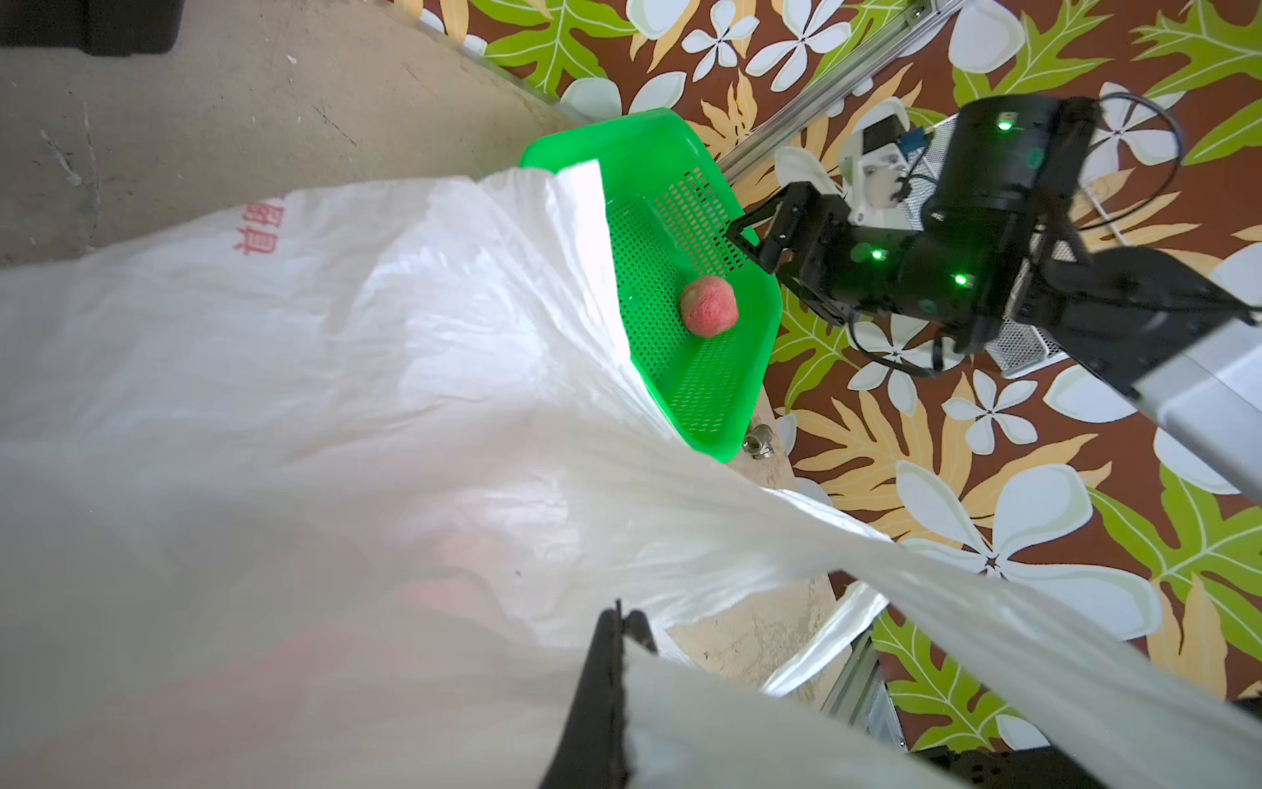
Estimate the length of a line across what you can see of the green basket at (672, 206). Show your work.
Physical span ≈ 26.9 cm
Edge pixels: (596, 124), (755, 405)
Span in the image = √((755 − 596)² + (405 − 124)²) = 323 px
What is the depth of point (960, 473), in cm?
58.3
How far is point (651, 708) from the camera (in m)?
0.07
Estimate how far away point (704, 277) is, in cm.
54.5
